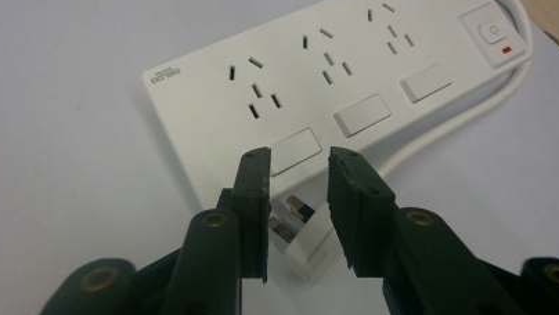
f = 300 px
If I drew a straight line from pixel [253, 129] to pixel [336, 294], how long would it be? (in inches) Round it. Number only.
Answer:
4
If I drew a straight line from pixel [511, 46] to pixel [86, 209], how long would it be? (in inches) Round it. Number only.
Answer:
10
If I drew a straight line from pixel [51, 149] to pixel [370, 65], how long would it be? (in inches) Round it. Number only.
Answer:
7
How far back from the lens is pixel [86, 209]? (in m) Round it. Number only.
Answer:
0.15
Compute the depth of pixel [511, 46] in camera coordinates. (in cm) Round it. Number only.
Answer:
18
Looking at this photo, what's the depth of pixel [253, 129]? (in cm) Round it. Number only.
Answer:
15
